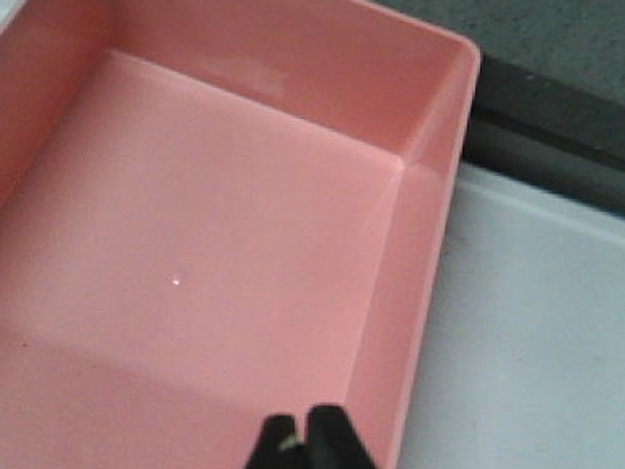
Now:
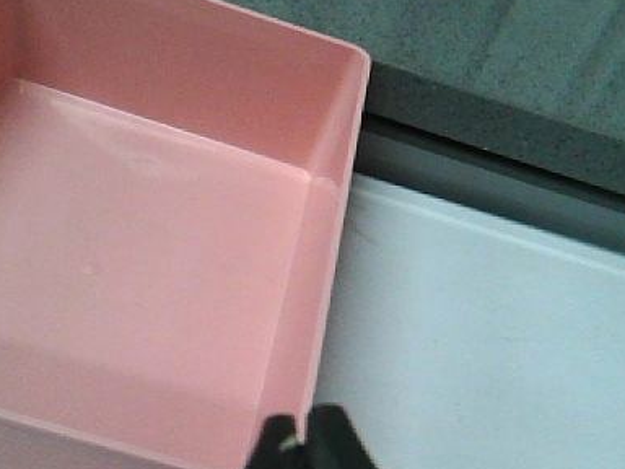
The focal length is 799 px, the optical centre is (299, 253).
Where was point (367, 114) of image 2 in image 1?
[476, 108]
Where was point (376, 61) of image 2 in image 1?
[487, 54]
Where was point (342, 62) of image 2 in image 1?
[449, 54]
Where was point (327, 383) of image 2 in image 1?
[408, 405]
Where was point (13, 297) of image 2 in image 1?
[105, 305]
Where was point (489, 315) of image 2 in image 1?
[581, 329]
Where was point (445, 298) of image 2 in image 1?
[536, 310]
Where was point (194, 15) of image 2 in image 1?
[295, 0]
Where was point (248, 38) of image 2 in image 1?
[351, 26]
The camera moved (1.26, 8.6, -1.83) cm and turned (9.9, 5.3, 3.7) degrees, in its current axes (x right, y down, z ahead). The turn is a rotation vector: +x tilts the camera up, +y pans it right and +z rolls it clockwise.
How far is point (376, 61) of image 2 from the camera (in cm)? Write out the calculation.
In image 1: (487, 54)
Lens distortion: small
Corrected for the turn = (487, 54) rotated by (-9.9, -5.3, -3.7) degrees = (398, 189)
Shift in y = 189 - 61 = 128 px
Pixels from centre = 189 - 253 = -64 px
Depth = (focal length * move down - pixels from centre * move ahead) / shift = (799 * 8.6 - (-64) * (-1.83)) / 128 = (6871.4 - 117.12) / 128 = 6754.28 / 128 = 52.8 cm
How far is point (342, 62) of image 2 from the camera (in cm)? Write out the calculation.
In image 1: (449, 54)
Lens distortion: small
Corrected for the turn = (449, 54) rotated by (-9.9, -5.3, -3.7) degrees = (362, 191)
Shift in y = 191 - 62 = 129 px
Pixels from centre = 191 - 253 = -62 px
Depth = (focal length * move down - pixels from centre * move ahead) / shift = (799 * 8.6 - (-62) * (-1.83)) / 129 = (6871.4 - 113.46) / 129 = 6757.94 / 129 = 52.4 cm
